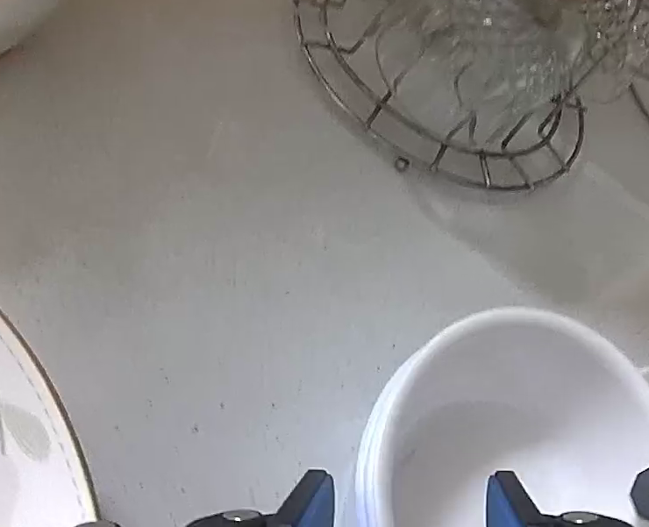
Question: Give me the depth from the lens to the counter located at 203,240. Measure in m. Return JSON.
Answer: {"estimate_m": 0.239}

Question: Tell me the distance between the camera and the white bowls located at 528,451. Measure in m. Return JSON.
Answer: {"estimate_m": 0.205}

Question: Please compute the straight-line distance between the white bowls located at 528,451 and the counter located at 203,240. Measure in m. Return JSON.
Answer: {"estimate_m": 0.136}

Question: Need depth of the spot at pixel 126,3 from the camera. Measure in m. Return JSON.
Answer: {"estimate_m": 0.277}

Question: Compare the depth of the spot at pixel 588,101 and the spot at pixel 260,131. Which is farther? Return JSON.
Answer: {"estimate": "spot at pixel 588,101"}

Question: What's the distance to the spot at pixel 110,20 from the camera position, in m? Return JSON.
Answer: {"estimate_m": 0.270}

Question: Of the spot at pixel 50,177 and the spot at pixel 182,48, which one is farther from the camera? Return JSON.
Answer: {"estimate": "spot at pixel 182,48"}

